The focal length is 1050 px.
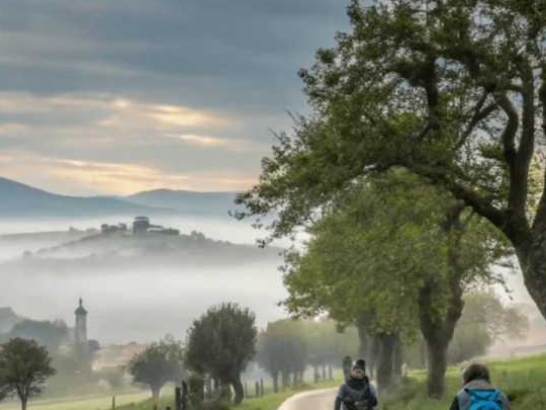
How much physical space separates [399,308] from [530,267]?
14592 mm

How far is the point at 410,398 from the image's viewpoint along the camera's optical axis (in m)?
39.7

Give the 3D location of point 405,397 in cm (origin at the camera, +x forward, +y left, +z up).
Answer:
(4023, -506, -734)

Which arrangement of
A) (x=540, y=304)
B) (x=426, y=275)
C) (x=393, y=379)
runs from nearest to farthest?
(x=540, y=304), (x=426, y=275), (x=393, y=379)

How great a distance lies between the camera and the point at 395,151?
23.7m

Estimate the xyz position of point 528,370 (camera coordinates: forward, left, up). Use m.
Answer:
(39.27, -9.38, -6.09)

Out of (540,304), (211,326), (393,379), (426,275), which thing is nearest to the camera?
(540,304)

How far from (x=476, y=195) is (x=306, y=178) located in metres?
3.85

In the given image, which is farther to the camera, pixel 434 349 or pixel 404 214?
pixel 434 349

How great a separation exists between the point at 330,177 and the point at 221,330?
47.5 meters

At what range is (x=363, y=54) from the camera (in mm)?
23701

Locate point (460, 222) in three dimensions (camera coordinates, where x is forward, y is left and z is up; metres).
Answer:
(37.88, -6.62, -0.63)

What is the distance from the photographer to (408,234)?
32304mm

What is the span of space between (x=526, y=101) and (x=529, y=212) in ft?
62.9

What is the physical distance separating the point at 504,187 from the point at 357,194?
4.89 m

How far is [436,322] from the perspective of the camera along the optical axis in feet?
129

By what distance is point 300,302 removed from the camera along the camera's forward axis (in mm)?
55542

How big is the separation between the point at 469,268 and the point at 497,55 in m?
16.9

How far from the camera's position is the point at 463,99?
2498 centimetres

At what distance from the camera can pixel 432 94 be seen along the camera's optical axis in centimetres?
2475

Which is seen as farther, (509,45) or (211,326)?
(211,326)

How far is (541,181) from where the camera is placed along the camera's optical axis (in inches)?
1679
